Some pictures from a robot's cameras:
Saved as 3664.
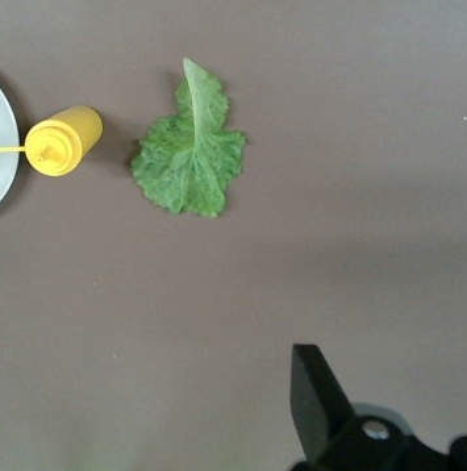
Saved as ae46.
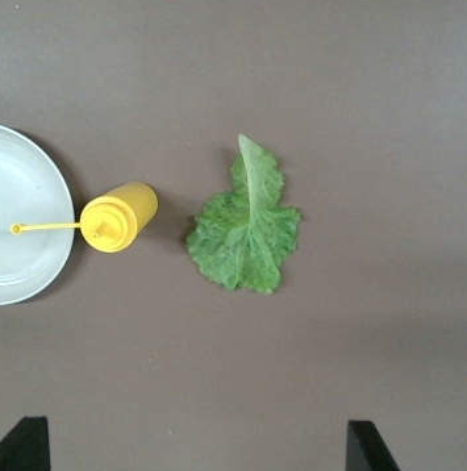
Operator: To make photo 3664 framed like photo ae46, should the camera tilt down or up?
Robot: up
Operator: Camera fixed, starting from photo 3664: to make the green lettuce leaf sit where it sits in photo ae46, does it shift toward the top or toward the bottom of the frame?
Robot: toward the bottom
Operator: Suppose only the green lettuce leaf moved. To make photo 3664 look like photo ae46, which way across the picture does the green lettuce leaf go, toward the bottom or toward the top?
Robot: toward the bottom
